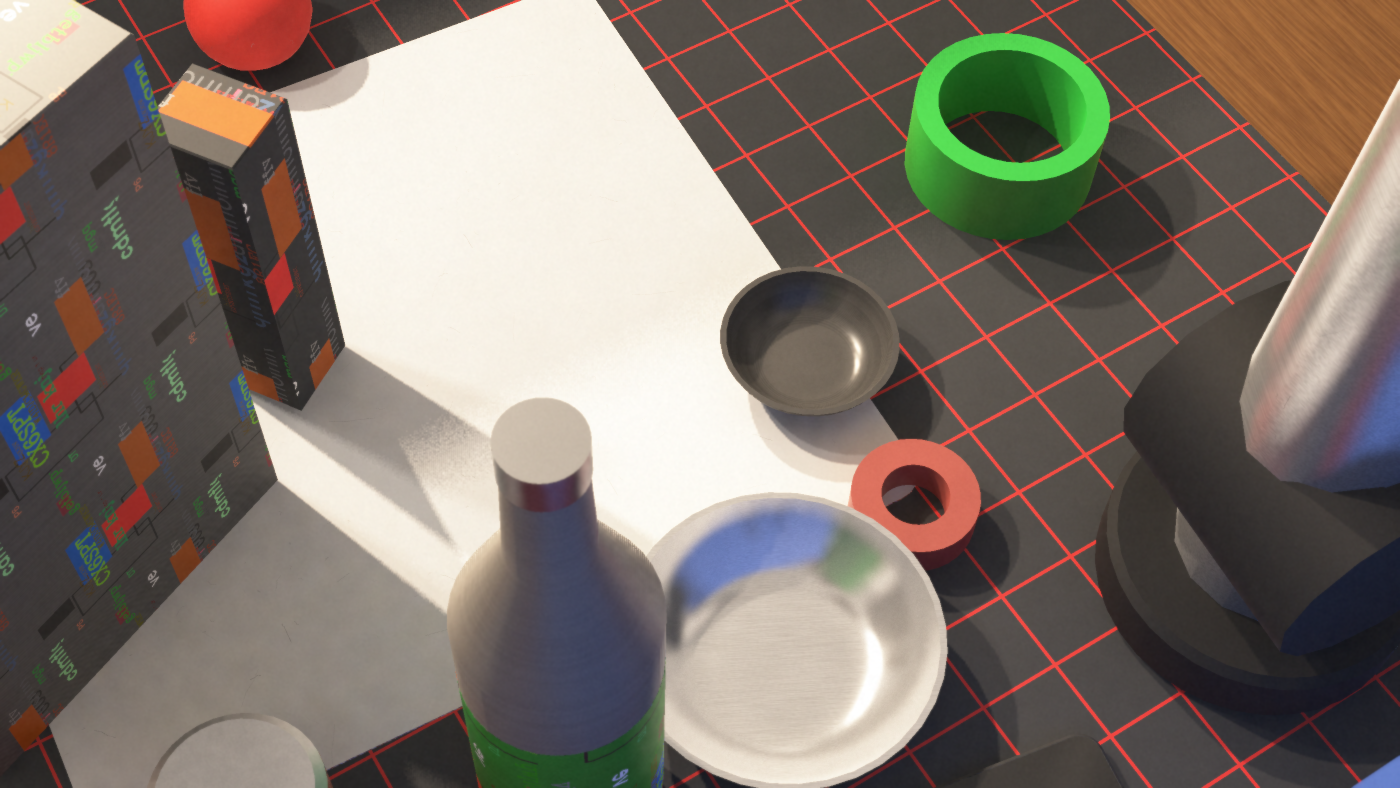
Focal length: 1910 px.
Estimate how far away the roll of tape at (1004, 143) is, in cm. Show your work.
Real span: about 11.0 cm
Opposite edges: (986, 237), (1026, 36)
Span in the image = sqrt((1026 - 986)^2 + (237 - 36)^2) = 205 px
Distance from the camera = focal length * real span / span in the image = 1910 * 11.0 / 205 = 102.5 cm
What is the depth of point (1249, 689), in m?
0.825
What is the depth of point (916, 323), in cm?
95.9
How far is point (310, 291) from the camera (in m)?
0.880
